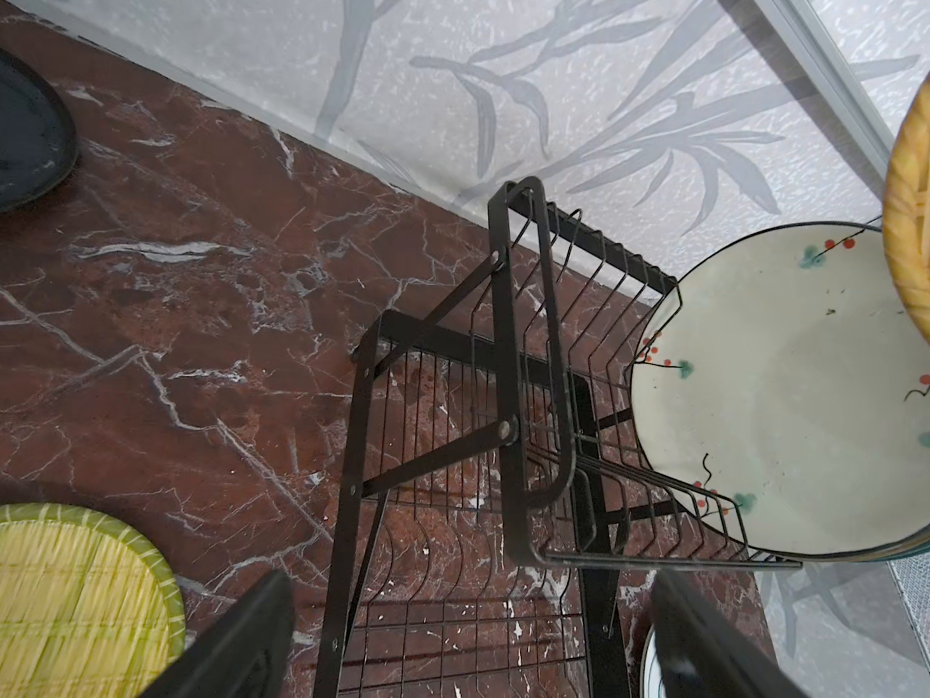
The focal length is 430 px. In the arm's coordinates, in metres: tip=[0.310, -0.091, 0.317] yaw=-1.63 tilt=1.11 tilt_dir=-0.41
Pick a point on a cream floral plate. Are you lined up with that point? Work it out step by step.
Cream floral plate: at (799, 405)
Spot straight below the gripper: (235, 611)
Offset right in the picture ~ 0.268 m
Offset up in the picture ~ 0.111 m
Picture right, in the arm's axes = (cos(yaw), sin(yaw)) = (cos(-1.63), sin(-1.63)) = (-0.059, -0.998)
Picture up, in the arm's axes = (-sin(yaw), cos(yaw)) = (0.998, -0.059)
Move = offset right * picture right + offset up * picture up = 0.268 * (-0.059, -0.998) + 0.111 * (0.998, -0.059) = (0.095, -0.274) m
New position = tip + move = (0.310, -0.091) + (0.095, -0.274) = (0.405, -0.365) m
Length of the move = sqrt(0.095**2 + (-0.274)**2) = 0.290 m
Lined up (within 0.02 m)? 0.290 >= 0.02, so no
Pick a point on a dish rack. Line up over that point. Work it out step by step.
Dish rack: at (506, 498)
Spot straight below the gripper: (235, 611)
Offset right in the picture ~ 0.064 m
Offset up in the picture ~ 0.040 m
Picture right, in the arm's axes = (cos(yaw), sin(yaw)) = (cos(-1.63), sin(-1.63)) = (-0.059, -0.998)
Picture up, in the arm's axes = (-sin(yaw), cos(yaw)) = (0.998, -0.059)
Move = offset right * picture right + offset up * picture up = 0.064 * (-0.059, -0.998) + 0.040 * (0.998, -0.059) = (0.036, -0.066) m
New position = tip + move = (0.310, -0.091) + (0.036, -0.066) = (0.346, -0.157) m
Length of the move = sqrt(0.036**2 + (-0.066)**2) = 0.075 m
Lined up already (within 0.02 m)? 0.075 >= 0.02, so no
